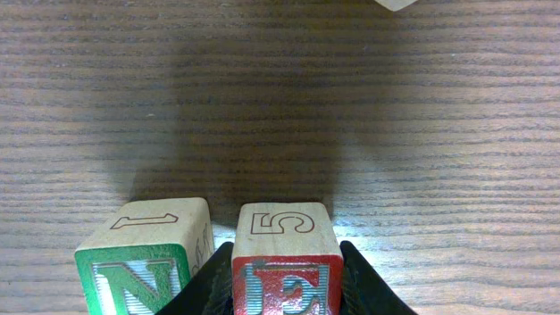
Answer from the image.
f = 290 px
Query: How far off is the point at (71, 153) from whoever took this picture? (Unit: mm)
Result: The camera sees the point at (71, 153) at a depth of 99 millimeters.
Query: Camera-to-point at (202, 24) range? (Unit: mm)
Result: The depth of the point at (202, 24) is 89 millimeters.
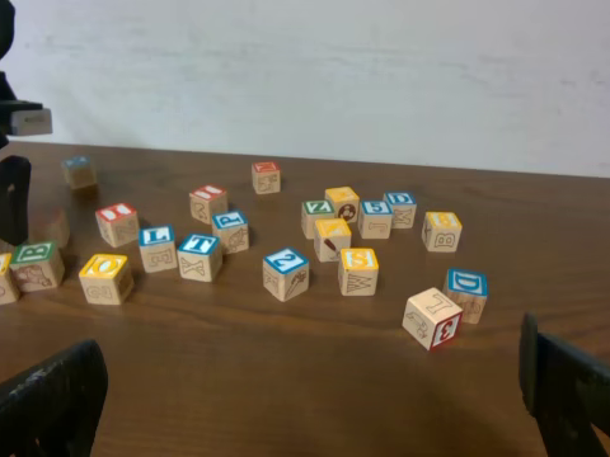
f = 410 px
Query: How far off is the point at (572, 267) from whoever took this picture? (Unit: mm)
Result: The camera sees the point at (572, 267) at a depth of 406 millimeters.
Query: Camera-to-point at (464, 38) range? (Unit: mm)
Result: The depth of the point at (464, 38) is 516 millimeters.
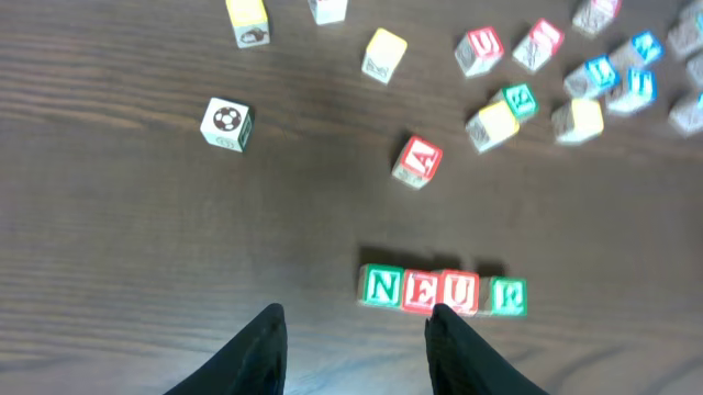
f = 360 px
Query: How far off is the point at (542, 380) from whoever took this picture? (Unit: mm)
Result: The camera sees the point at (542, 380) at a depth of 298 millimeters.
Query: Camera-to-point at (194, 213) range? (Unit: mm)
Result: The depth of the point at (194, 213) is 289 millimeters.
